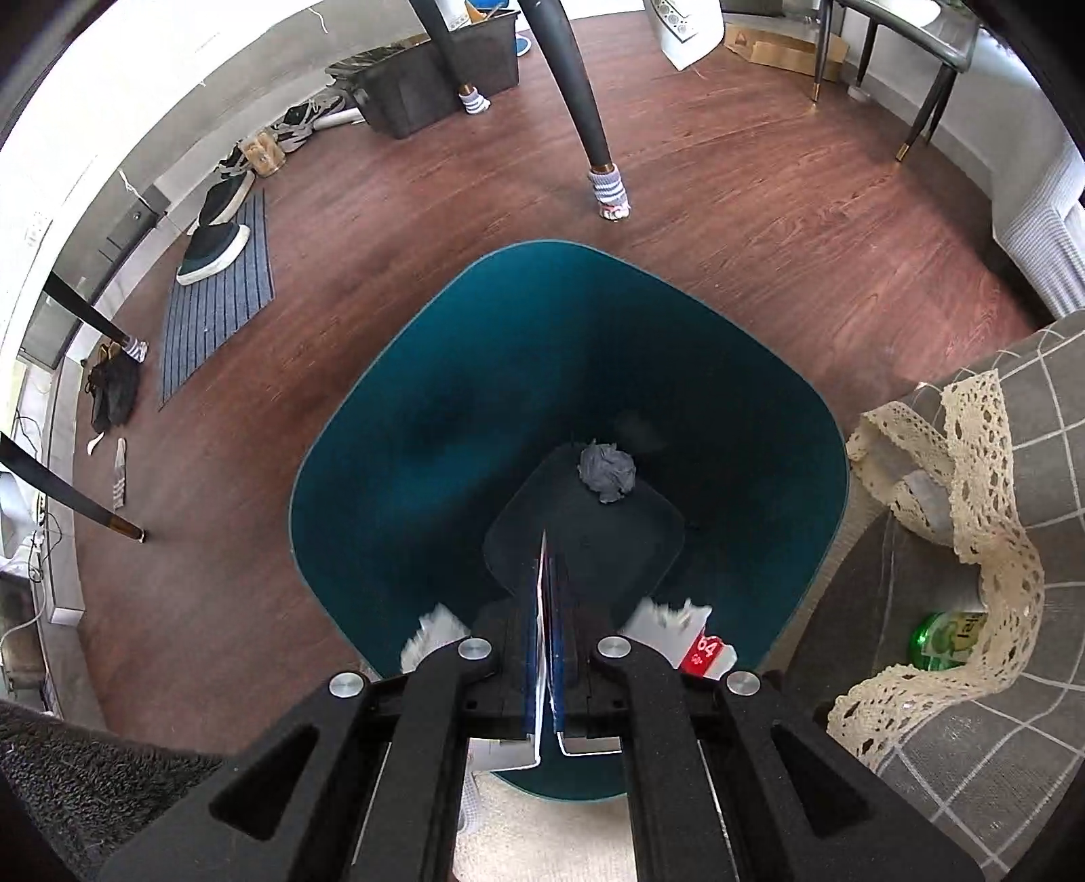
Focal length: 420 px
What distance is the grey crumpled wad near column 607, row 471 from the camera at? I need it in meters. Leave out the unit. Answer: 0.41
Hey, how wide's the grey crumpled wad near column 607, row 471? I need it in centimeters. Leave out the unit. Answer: 6
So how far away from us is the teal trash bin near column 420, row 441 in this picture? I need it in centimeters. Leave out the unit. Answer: 26
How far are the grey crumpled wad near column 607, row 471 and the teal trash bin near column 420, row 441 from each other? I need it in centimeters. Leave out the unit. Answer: 21
